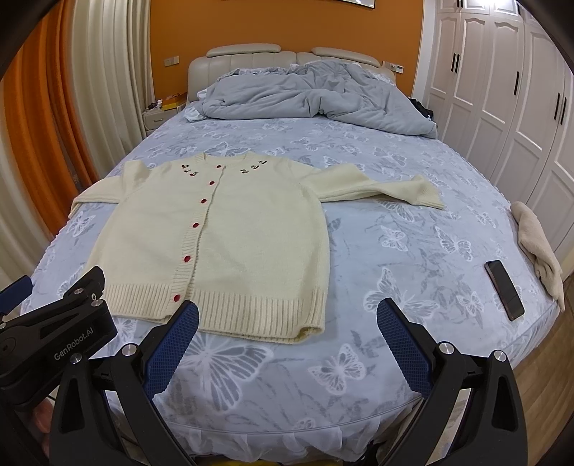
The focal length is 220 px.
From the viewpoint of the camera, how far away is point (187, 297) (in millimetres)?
295

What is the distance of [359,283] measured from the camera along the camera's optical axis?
342 millimetres

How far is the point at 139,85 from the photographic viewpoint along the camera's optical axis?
1.328m

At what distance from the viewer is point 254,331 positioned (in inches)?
10.91

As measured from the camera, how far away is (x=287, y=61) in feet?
4.485

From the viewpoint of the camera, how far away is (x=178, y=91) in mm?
1627

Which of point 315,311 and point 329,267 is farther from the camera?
point 329,267

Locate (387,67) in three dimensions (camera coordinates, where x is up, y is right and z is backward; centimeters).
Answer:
(178.5, 101.2, -159.2)

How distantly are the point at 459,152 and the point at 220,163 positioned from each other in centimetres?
209.2

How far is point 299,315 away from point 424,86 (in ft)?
9.039

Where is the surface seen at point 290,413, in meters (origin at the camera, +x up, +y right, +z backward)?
(-0.205, 0.003, -0.208)

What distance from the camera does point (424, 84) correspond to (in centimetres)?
167.0

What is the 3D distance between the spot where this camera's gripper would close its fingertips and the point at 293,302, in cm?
18.3

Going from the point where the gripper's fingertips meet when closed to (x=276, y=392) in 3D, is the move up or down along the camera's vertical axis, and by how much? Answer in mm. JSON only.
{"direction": "down", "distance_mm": 147}

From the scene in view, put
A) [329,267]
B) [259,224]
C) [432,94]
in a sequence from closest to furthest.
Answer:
[329,267] → [259,224] → [432,94]

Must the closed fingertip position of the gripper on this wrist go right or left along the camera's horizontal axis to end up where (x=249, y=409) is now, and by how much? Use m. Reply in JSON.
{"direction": "left", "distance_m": 0.048}

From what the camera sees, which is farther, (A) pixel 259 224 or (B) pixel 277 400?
(A) pixel 259 224

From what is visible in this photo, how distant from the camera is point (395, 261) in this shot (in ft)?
1.235

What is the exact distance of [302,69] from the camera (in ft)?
4.197

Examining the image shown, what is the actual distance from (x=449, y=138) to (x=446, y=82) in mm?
634

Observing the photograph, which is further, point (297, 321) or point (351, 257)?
point (351, 257)

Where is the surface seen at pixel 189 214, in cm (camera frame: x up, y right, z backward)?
(5.4, -19.9, -41.9)

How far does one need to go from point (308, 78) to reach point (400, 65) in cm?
130.1

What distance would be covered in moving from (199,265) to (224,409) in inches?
8.66

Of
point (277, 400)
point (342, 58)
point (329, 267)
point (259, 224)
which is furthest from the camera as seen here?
point (342, 58)

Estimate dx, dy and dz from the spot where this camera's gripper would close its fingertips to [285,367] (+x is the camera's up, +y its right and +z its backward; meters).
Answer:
(-0.122, -0.005, -0.119)

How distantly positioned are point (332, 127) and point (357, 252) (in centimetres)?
77.5
